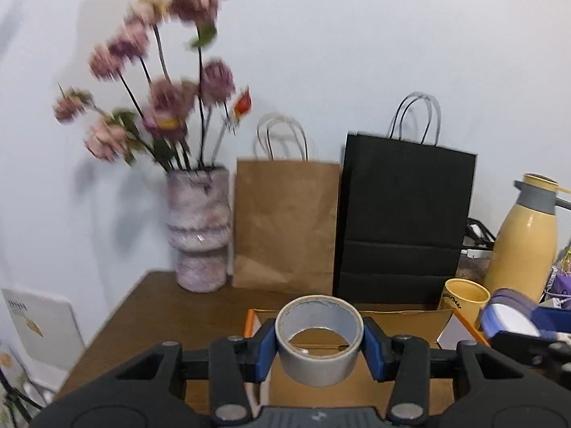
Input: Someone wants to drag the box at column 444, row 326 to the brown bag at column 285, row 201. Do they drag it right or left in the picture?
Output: Left.
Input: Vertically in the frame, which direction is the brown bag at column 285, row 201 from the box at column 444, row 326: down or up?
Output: Up.
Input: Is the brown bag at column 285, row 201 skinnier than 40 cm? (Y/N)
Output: Y.
